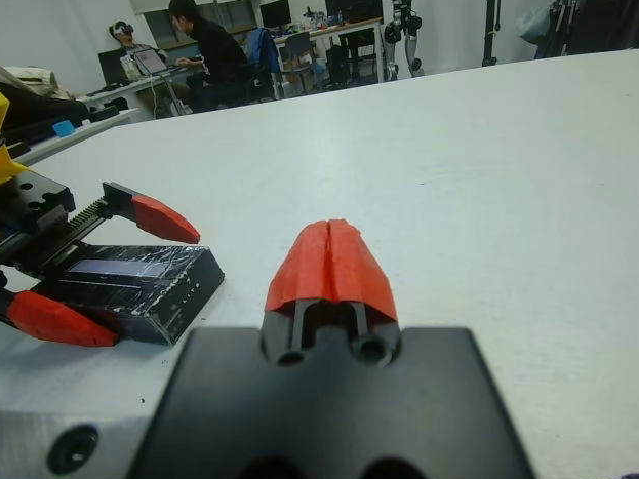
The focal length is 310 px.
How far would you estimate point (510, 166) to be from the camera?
22.9 cm

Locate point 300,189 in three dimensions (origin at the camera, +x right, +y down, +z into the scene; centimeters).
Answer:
(-1.7, -4.5, 27.8)

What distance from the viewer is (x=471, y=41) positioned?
2580mm

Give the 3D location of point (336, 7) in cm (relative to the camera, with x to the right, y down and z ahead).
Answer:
(14.3, -187.4, 256.6)

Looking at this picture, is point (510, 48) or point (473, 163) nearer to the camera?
point (473, 163)

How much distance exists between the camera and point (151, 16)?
2974mm

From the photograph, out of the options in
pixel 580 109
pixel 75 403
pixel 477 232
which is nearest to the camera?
pixel 75 403

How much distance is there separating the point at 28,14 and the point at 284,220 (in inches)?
125.01

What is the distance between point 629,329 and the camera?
0.11 metres

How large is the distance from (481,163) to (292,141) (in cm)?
22.8

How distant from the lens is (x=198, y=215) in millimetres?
279

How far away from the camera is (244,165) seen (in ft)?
1.17

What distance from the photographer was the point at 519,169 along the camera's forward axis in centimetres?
22.3

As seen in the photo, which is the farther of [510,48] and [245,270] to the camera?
[510,48]

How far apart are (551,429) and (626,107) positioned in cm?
32.7

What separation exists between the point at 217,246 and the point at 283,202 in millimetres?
68

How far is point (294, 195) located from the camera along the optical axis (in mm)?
271

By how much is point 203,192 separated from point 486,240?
26.5 centimetres

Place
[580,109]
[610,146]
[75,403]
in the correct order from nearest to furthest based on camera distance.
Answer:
1. [75,403]
2. [610,146]
3. [580,109]

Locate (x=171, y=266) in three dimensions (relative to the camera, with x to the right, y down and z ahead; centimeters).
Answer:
(-8.3, 1.5, 17.4)

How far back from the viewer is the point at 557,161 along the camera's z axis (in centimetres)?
22.1
